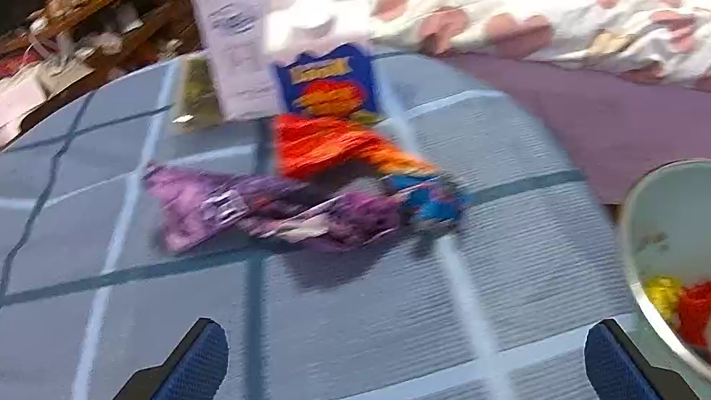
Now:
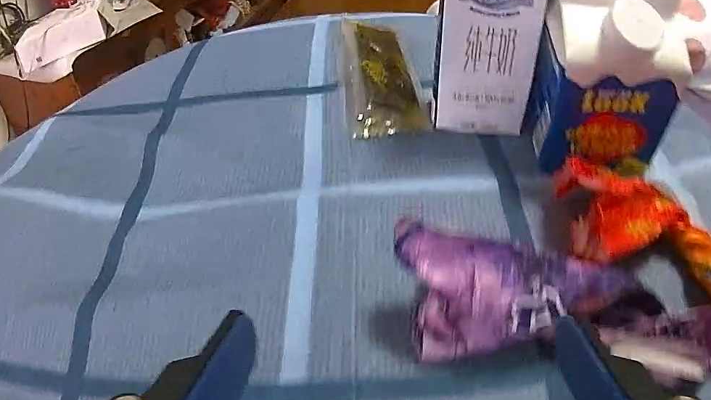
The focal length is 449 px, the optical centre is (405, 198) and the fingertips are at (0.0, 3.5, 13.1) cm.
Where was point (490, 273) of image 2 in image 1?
[193, 188]
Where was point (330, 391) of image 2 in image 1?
[125, 275]
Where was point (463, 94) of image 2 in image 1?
[236, 91]
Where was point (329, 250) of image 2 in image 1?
[142, 201]
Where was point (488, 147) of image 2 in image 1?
[258, 125]
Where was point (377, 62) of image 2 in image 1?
[197, 82]
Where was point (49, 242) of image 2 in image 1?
out of view
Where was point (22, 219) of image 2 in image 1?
out of view
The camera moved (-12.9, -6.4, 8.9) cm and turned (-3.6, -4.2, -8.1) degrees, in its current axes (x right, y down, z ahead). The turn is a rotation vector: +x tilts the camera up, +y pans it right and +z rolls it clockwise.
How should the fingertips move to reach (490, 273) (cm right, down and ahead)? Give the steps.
Same point in image 1: (193, 188)
Lens distortion: too large to triangulate
Depth by eye ≈ 15.3 cm
Right of the camera = (x − centre x) × depth ÷ focal length = (490 − 405) × 15.3 ÷ 449 = 2.9 cm
Down from the camera = (y − centre y) × depth ÷ focal length = (273 − 198) × 15.3 ÷ 449 = 2.6 cm
Offset = (right, down, depth) − fingertips = (2.9, 2.6, 15.3) − (0.0, 3.5, 13.1) = (2.9, -0.9, 2.2) cm
Between the fingers? no
